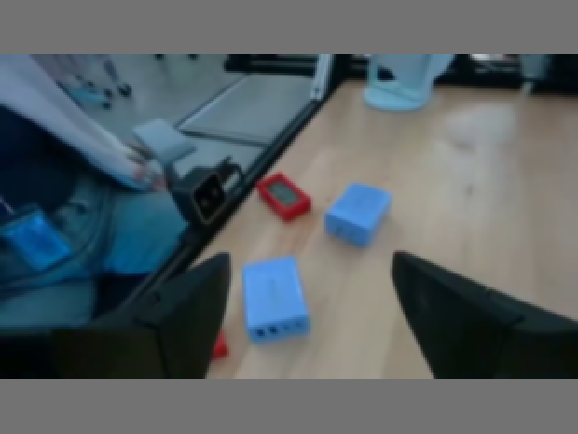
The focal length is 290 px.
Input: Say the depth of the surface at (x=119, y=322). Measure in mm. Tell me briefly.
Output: I'd say 58 millimetres.
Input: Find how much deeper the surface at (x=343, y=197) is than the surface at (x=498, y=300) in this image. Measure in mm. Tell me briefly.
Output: by 224 millimetres
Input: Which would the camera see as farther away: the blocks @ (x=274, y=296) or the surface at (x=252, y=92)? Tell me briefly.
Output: Looks like the surface at (x=252, y=92).
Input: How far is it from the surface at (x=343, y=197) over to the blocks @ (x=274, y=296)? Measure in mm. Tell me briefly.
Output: roughly 125 millimetres
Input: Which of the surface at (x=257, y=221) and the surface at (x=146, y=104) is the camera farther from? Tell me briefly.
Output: It's the surface at (x=146, y=104).
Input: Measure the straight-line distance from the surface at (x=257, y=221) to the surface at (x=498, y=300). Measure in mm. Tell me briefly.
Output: Around 264 millimetres, point to point.
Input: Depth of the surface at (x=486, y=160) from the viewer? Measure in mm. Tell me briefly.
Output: About 350 millimetres from the camera.
